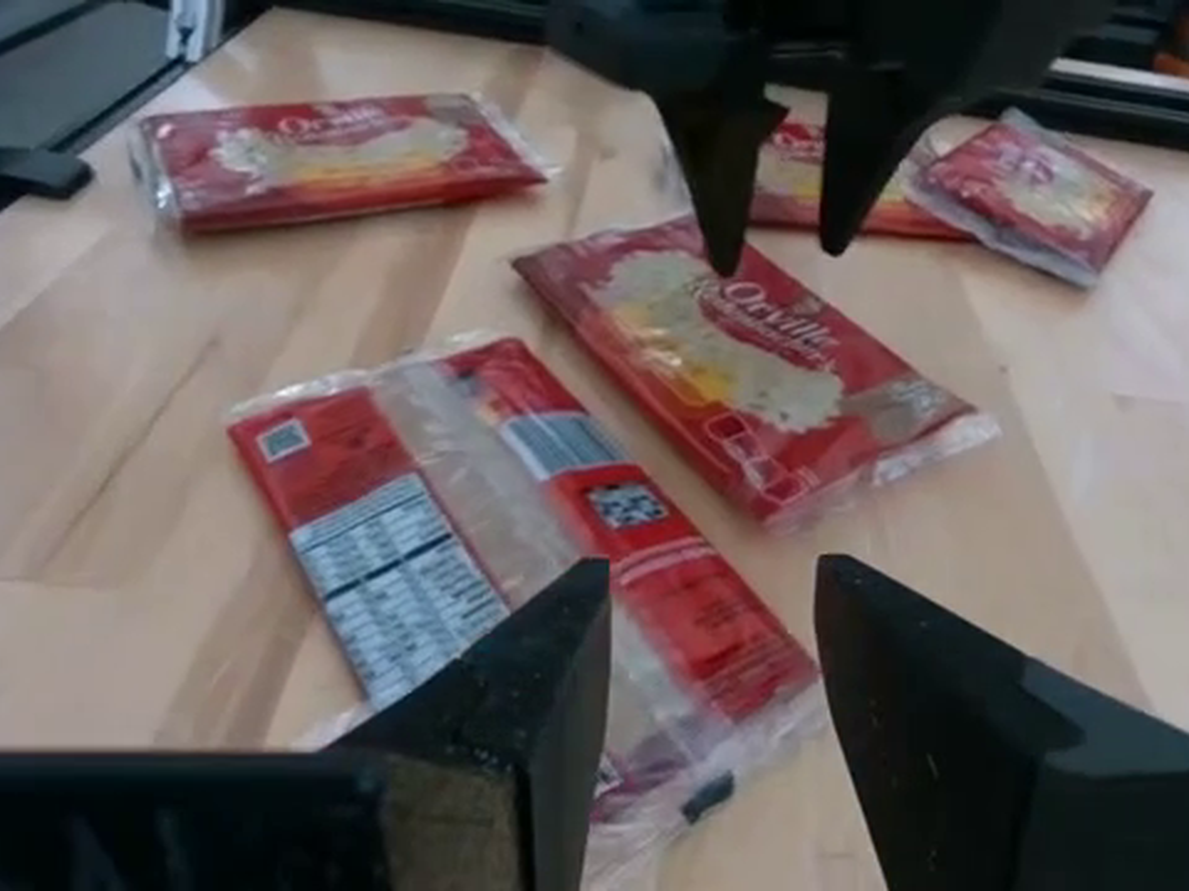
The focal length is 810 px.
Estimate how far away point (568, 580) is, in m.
0.097
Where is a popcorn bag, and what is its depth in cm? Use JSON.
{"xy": [258, 164], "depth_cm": 34.6}
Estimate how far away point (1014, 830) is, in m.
0.061
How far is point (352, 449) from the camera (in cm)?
23.7
